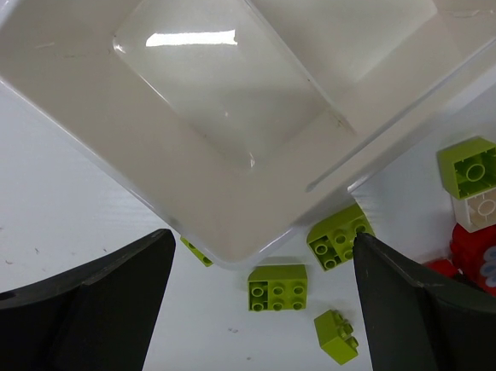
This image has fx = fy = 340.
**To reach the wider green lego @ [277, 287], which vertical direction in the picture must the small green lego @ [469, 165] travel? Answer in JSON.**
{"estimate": "down"}

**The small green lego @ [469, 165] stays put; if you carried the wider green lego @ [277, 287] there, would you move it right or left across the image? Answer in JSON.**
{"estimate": "right"}

